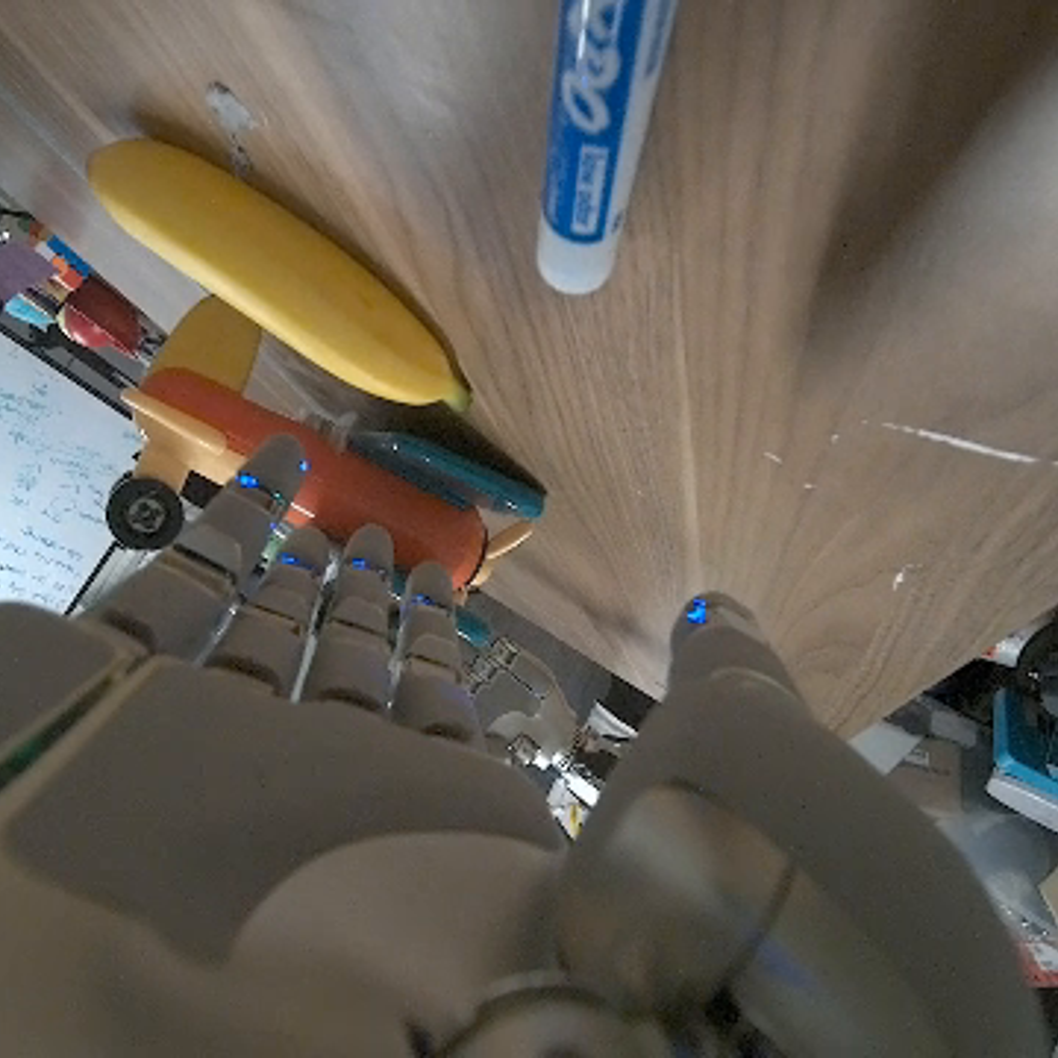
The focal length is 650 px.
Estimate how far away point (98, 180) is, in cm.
25.8
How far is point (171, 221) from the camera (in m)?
0.242
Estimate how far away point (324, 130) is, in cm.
18.8
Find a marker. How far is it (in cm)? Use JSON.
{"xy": [589, 230], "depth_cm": 12.9}
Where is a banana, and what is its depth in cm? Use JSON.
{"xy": [224, 233], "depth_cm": 23.8}
